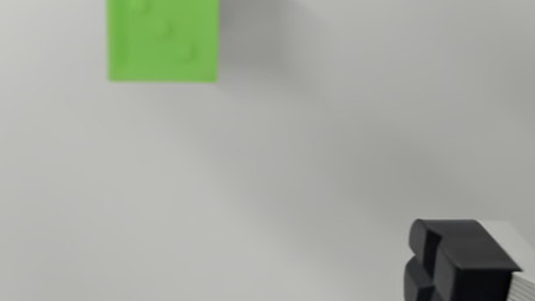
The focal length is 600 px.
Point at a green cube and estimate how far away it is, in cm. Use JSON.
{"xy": [162, 1], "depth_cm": 28.1}
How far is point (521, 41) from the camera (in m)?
0.40
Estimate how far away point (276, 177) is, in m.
0.42
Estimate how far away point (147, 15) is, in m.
0.28
